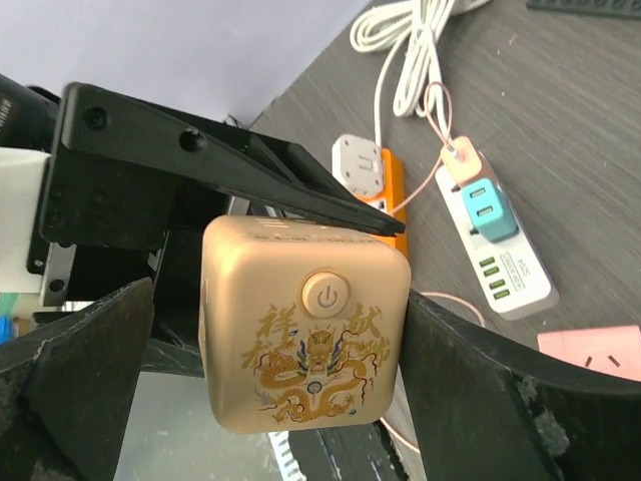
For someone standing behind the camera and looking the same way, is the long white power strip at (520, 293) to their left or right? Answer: Right
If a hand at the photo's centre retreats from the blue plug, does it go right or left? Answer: Left
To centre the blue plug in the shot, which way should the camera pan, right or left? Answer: Right
